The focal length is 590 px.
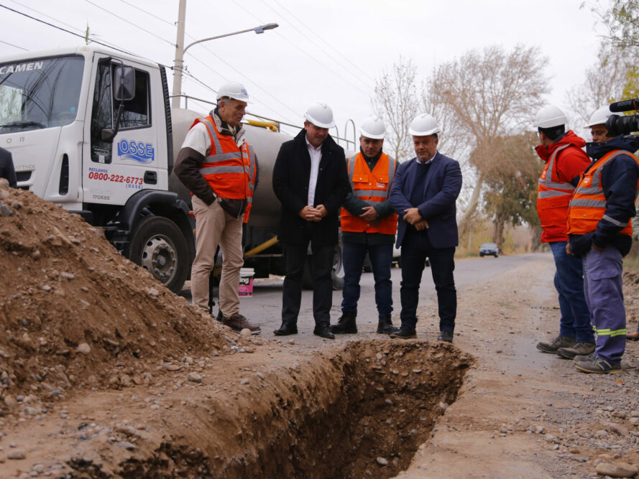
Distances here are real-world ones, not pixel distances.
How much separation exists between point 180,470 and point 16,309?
1.35 meters

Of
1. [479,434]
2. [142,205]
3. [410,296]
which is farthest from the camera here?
[142,205]

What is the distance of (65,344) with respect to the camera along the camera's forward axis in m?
3.34

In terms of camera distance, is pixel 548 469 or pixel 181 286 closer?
pixel 548 469

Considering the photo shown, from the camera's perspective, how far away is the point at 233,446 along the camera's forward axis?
10.5ft

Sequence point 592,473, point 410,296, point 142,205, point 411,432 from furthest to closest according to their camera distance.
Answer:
point 142,205 → point 410,296 → point 411,432 → point 592,473

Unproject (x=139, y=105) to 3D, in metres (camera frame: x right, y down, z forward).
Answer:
(-2.24, -1.67, 7.31)

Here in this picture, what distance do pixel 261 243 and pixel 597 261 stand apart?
6187 mm

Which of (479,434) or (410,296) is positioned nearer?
(479,434)

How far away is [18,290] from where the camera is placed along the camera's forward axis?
11.1 ft

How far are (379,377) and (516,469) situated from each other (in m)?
2.30

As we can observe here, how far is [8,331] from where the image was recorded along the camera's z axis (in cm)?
314

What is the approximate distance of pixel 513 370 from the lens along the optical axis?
186 inches

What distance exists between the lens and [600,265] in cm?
466

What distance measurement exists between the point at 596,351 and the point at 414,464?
2.55 metres

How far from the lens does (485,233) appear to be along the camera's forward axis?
2552 inches

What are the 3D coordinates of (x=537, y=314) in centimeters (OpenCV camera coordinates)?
(331, 114, 891)

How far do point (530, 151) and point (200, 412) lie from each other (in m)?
40.3

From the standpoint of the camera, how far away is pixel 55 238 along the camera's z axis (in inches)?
154

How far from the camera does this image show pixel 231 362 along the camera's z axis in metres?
4.08

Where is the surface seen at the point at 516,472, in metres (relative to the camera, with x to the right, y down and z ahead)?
(0.93, 1.10, 2.77)

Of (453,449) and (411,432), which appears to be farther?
(411,432)

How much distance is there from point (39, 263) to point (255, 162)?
114 inches
